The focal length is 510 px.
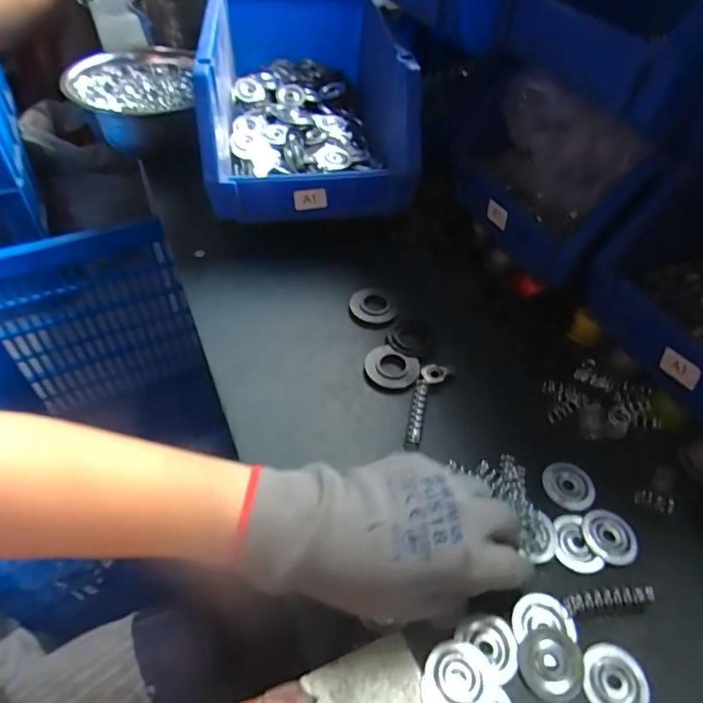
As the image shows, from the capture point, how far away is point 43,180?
1.37 m

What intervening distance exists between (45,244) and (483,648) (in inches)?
31.39

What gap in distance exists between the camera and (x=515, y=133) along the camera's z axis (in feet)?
1.53

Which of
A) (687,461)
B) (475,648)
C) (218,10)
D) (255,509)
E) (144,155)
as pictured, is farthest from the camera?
(144,155)

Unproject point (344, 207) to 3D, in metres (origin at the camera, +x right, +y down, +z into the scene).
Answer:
(-0.006, -0.134, 0.470)

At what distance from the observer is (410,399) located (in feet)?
1.28

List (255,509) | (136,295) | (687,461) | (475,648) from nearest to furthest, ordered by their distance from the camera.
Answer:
(255,509) < (475,648) < (687,461) < (136,295)

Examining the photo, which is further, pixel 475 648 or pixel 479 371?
pixel 479 371

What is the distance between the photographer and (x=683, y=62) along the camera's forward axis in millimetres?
316

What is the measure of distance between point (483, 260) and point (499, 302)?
0.06 meters

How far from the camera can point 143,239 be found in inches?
32.82

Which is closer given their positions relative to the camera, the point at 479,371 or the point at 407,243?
the point at 479,371

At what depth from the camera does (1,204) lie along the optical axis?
1044 mm

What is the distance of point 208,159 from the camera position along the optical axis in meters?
0.42

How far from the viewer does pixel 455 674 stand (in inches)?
10.65

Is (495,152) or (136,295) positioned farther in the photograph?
(136,295)

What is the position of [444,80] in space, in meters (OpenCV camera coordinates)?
(0.119, -0.347, 0.650)

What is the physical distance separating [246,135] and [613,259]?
390 mm

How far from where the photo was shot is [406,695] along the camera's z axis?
0.26m

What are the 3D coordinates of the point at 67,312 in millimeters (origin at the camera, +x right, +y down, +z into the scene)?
(-491, -68, 875)

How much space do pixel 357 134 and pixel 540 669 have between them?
1.860 ft

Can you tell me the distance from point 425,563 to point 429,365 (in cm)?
19.3

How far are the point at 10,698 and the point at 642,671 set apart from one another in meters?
0.41
